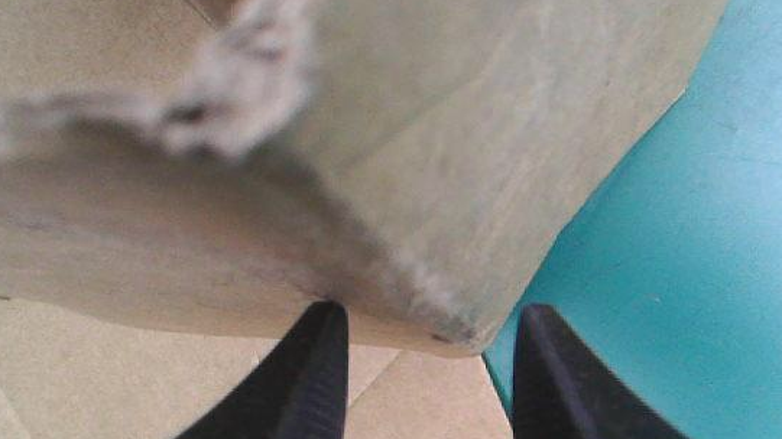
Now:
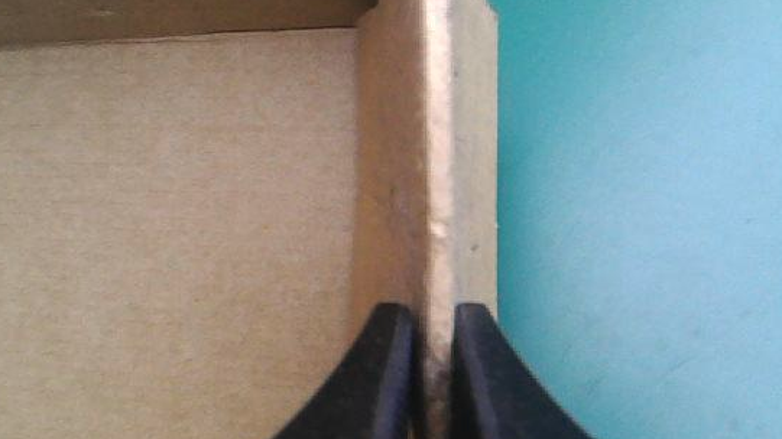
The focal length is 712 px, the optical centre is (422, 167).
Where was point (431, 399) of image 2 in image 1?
moved
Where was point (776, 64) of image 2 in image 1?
out of view
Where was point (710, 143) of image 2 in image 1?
out of view
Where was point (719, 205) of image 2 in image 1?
out of view
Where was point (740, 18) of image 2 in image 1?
out of view
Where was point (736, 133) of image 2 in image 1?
out of view
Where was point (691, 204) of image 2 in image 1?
out of view
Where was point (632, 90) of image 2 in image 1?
out of view
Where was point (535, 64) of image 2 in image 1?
out of view
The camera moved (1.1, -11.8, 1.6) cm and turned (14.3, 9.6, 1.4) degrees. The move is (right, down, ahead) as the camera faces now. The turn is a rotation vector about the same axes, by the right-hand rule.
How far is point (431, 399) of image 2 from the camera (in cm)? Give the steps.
In image 1: it moved, so can't triangulate
Estimated depth: about 10.7 cm
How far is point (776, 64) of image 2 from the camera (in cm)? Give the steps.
In image 1: out of view, so can't triangulate
Estimated depth: about 24.4 cm
